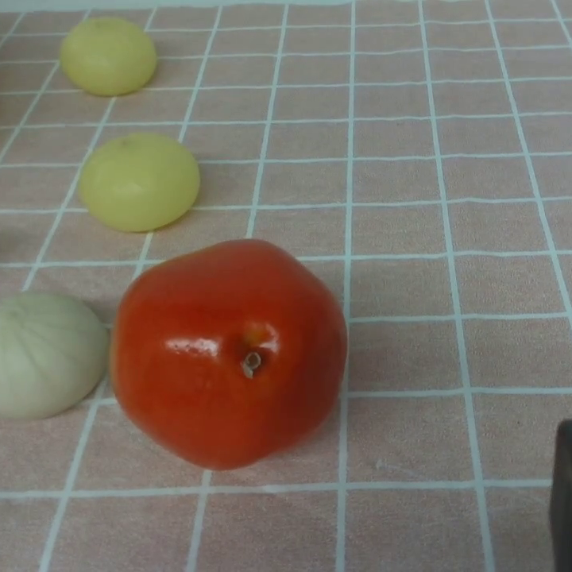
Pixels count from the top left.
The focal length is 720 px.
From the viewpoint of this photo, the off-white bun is 26.5 centimetres away.
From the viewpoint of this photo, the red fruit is 21.3 centimetres away.
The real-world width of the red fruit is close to 7.6 centimetres.
